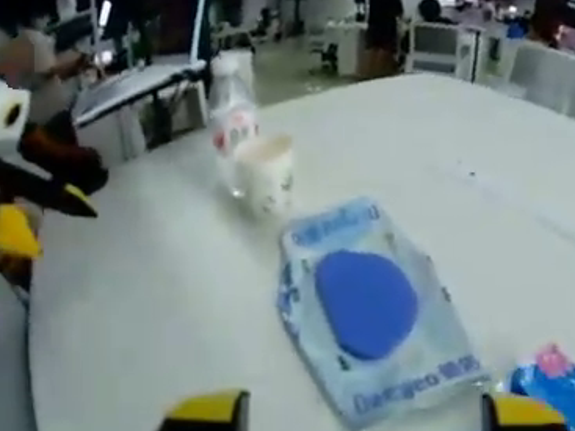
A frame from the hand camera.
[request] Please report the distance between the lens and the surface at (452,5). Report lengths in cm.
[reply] I'd estimate 254.5 cm.
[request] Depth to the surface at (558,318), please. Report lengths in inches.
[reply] Roughly 7.8 in.
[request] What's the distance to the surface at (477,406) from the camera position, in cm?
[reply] It's roughly 16.3 cm from the lens.
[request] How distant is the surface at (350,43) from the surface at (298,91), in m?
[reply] Best guess: 1.020 m.
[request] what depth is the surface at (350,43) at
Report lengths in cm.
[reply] Looks like 375.2 cm.
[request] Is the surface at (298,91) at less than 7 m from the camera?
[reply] Yes
